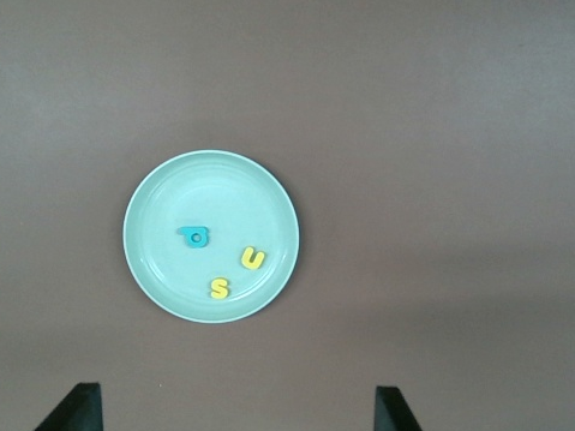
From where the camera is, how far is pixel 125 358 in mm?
564

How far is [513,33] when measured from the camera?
21.12 inches

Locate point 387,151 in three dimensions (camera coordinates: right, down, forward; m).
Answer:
(0.115, -0.074, 0.546)

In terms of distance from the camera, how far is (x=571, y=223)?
0.57 m

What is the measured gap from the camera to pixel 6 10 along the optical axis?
1.676 ft

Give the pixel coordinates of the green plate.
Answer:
(156, 274)

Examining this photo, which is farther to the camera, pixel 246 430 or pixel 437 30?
pixel 246 430

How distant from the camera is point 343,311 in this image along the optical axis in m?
0.57

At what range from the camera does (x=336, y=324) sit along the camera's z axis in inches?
22.40

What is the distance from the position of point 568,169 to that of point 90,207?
56.7 centimetres

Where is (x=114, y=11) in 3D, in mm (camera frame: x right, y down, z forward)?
(-193, -228, 516)

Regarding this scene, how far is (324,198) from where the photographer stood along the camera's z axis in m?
0.55

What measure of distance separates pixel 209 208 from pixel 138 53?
0.19 m

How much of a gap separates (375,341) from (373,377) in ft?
0.16

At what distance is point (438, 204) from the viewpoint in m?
0.56

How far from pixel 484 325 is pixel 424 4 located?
38.7cm

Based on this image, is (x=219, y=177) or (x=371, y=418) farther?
(x=371, y=418)
